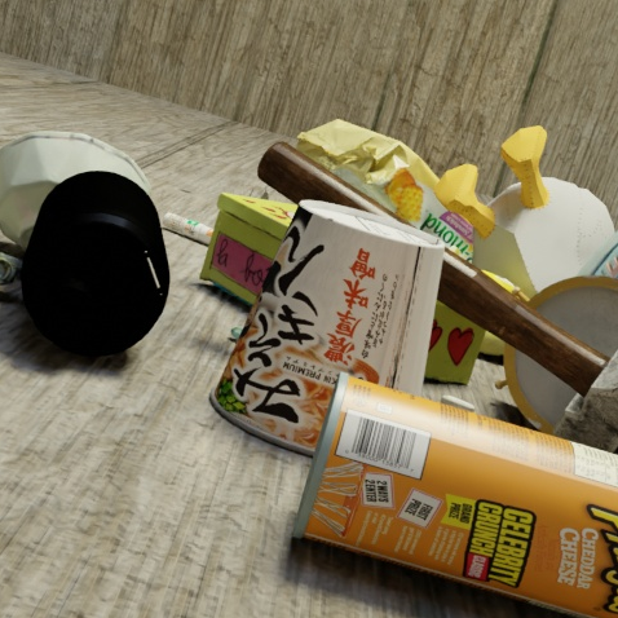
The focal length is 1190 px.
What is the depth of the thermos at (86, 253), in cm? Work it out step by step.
Edge pixels: (94, 171), (94, 357)
Physical span parallel to the image plane ≈ 11.5 cm
Span in the image = 357 - 171 = 186 px
Distance = focal length × physical span / span in the image = 1190 × 11.5 / 186 = 73.6 cm
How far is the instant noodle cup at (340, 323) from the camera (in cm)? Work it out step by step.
Edge pixels: (395, 219), (289, 449)
Physical span parallel to the image plane ≈ 14.4 cm
Span in the image = √((395 - 289)² + (449 - 219)²) = 253 px
Distance = focal length × physical span / span in the image = 1190 × 14.4 / 253 = 67.7 cm
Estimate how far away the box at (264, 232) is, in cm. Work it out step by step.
Edge pixels: (211, 230), (480, 344)
Physical span parallel to the image plane ≈ 22.8 cm
Span in the image = √((480 - 211)² + (344 - 230)²) = 292 px
Distance = focal length × physical span / span in the image = 1190 × 22.8 / 292 = 92.9 cm
